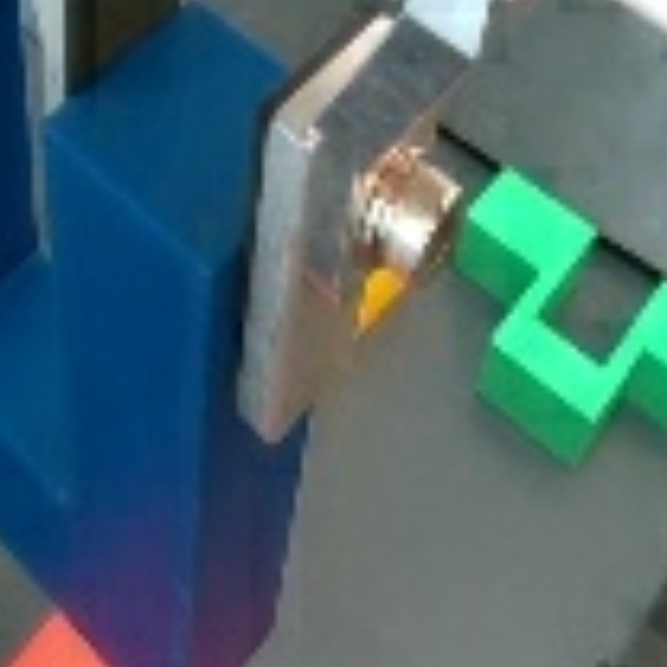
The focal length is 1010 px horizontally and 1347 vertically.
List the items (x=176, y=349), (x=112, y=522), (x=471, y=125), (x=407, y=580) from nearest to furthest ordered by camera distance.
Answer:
(x=176, y=349), (x=112, y=522), (x=407, y=580), (x=471, y=125)

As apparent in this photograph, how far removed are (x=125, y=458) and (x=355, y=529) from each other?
354 mm

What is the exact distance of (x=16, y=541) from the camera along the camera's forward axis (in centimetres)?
21.4

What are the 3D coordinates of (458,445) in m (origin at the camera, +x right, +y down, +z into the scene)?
(0.064, 0.045, 0.551)

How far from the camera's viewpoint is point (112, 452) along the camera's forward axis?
167 millimetres

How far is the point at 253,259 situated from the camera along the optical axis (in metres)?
0.134

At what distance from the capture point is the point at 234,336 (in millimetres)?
144

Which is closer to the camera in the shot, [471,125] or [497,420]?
[497,420]

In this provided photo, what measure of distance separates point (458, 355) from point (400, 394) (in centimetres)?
4.2

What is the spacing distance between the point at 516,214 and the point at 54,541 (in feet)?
1.470

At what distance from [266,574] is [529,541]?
347 mm

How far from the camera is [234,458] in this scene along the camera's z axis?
0.529ft

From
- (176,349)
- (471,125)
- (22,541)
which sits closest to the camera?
(176,349)

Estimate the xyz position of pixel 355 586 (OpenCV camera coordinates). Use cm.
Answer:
(1.1, 9.2, 49.3)

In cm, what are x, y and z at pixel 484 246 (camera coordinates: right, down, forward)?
(8.3, -3.5, 60.6)

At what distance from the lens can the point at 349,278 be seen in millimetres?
130

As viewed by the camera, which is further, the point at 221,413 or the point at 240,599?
the point at 240,599

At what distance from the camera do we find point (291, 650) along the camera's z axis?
46.8 cm

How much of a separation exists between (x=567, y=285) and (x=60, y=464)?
45.2 centimetres

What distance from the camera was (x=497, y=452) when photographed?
55.4cm

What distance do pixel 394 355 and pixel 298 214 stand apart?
459 millimetres

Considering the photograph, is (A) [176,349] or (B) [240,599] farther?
(B) [240,599]

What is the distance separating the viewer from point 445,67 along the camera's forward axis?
0.410 ft
